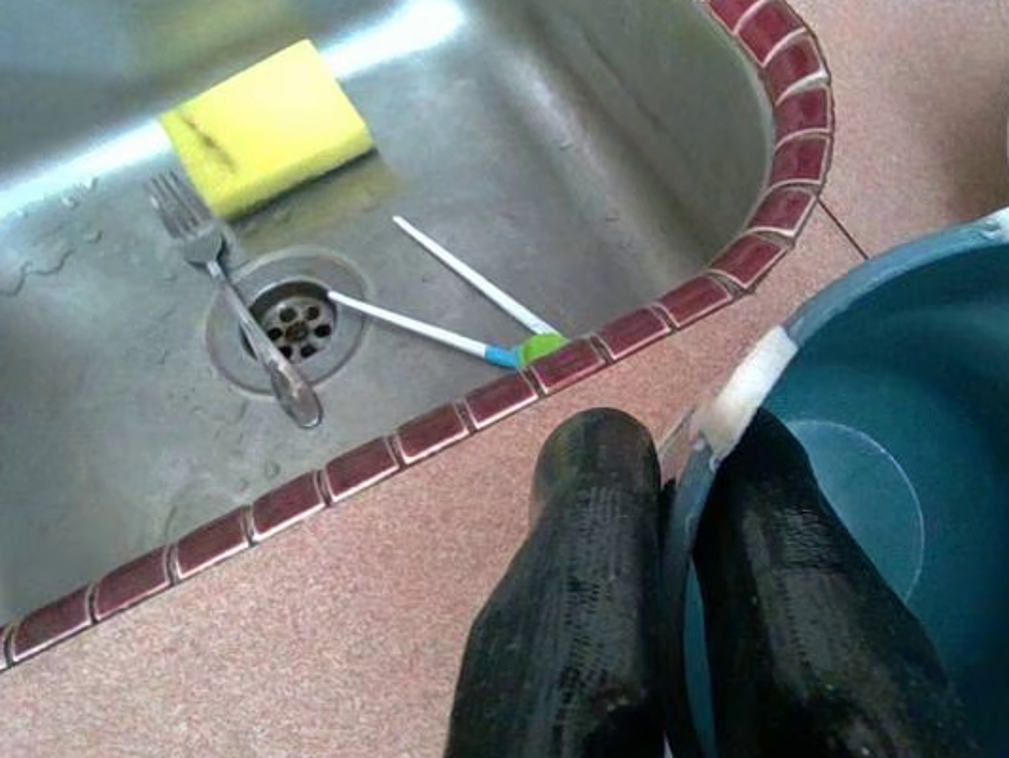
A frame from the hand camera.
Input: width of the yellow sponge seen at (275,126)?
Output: Around 90 mm across.
